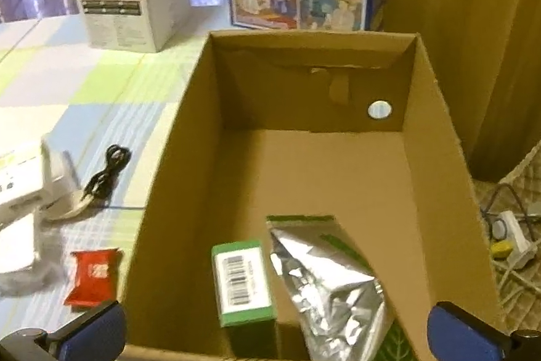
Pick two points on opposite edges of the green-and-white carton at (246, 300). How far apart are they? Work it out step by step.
Actual span ≈ 2.9 cm
Endpoints: (218, 304), (270, 297)
Apparent span = √((270 - 218)² + (304 - 297)²) = 52 px
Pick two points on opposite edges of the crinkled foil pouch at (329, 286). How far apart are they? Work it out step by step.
Actual span ≈ 6.5 cm
Endpoints: (292, 301), (372, 269)
Apparent span = √((372 - 292)² + (301 - 269)²) = 86 px
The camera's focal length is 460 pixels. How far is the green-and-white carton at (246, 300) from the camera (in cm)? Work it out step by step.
Depth = focal length · actual span / apparent span = 460 · 2.9 / 52 = 25.7 cm
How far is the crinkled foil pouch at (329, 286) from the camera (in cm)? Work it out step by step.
Depth = focal length · actual span / apparent span = 460 · 6.5 / 86 = 34.8 cm
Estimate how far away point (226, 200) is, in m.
0.455
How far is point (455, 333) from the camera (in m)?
0.105
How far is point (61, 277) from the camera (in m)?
0.406
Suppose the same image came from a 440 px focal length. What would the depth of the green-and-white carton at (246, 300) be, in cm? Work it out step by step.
Depth = focal length · actual span / apparent span = 440 · 2.9 / 52 = 24.5 cm
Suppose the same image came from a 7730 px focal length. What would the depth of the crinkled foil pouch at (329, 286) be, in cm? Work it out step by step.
Depth = focal length · actual span / apparent span = 7730 · 6.5 / 86 = 584.2 cm
